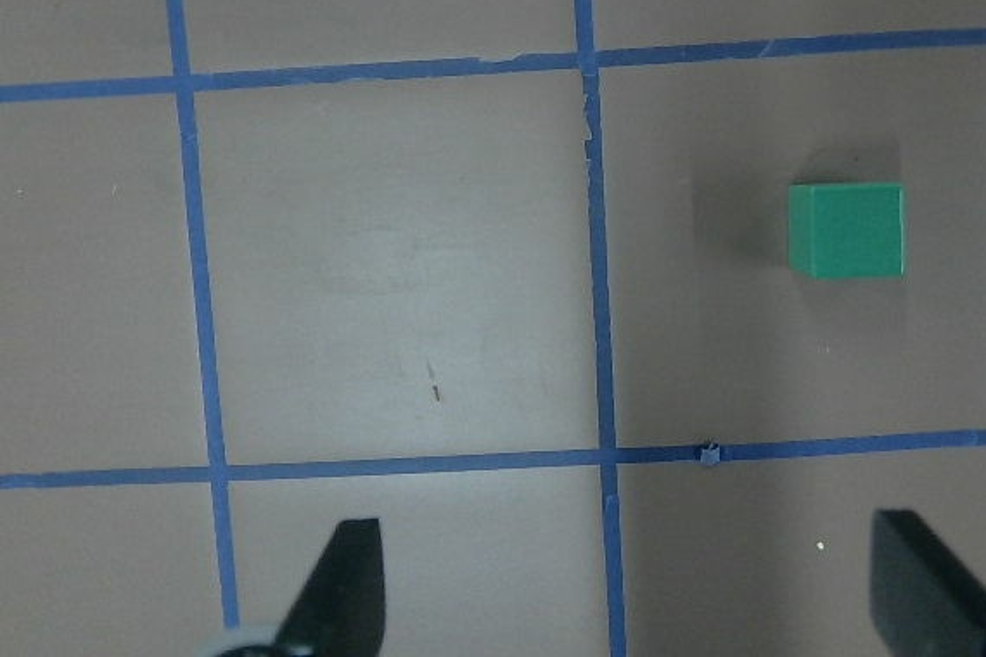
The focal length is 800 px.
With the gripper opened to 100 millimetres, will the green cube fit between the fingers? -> Yes
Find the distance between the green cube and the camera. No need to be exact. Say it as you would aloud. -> Four hundred twenty-three millimetres
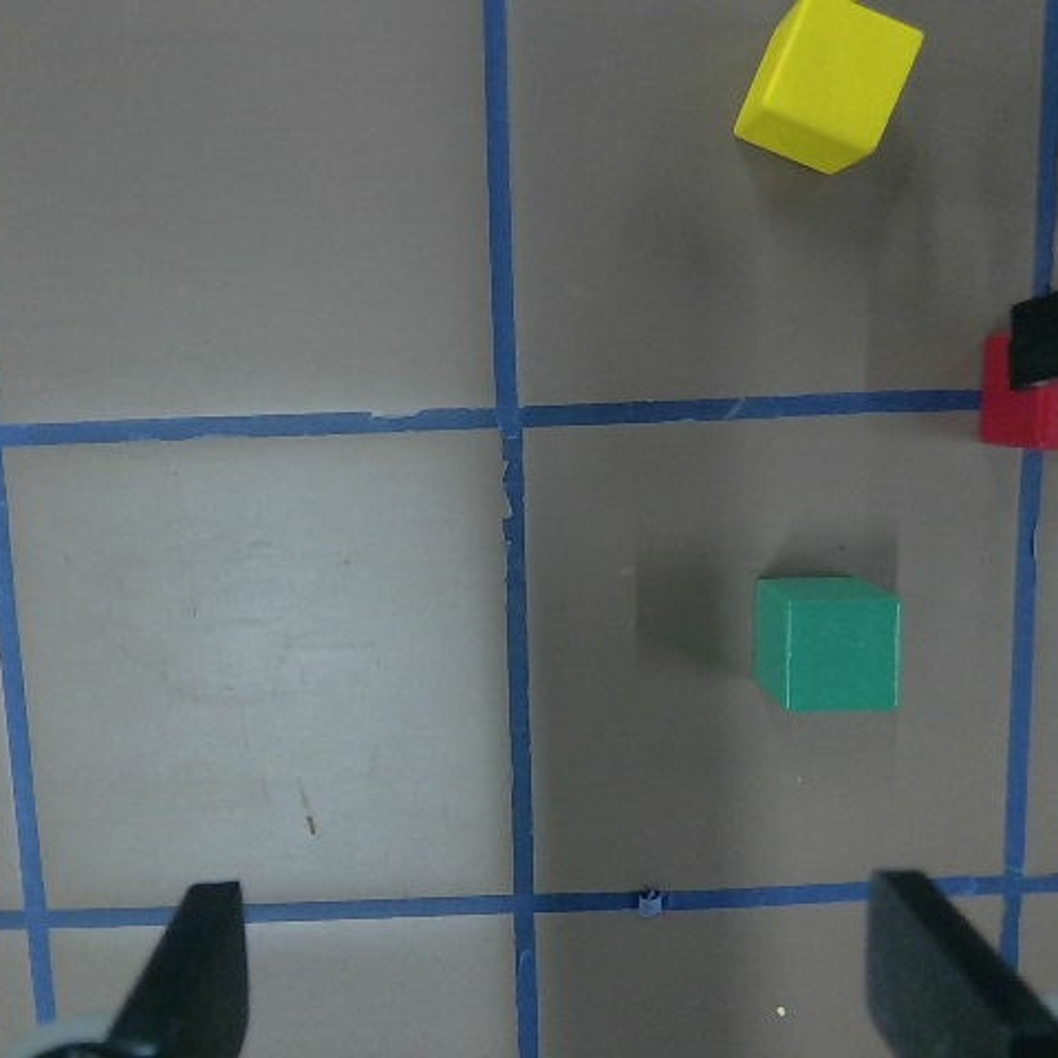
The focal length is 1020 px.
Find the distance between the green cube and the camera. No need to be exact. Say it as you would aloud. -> Four hundred thirty-two millimetres
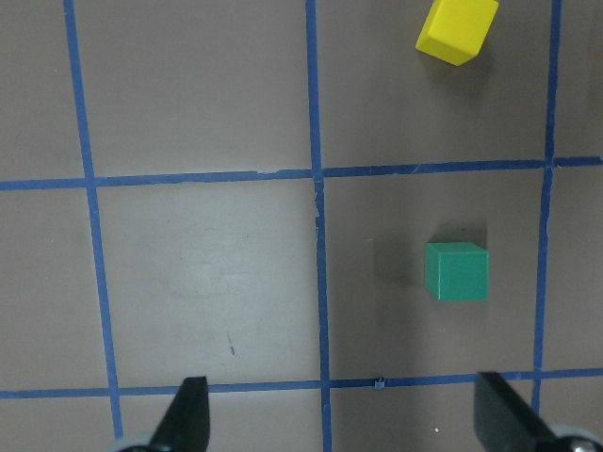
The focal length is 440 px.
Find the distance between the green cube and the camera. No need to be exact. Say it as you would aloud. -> Four hundred twenty-four millimetres
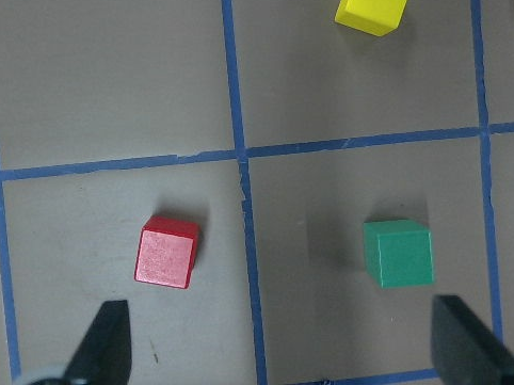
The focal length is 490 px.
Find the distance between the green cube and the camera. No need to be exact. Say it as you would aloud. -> Four hundred forty millimetres
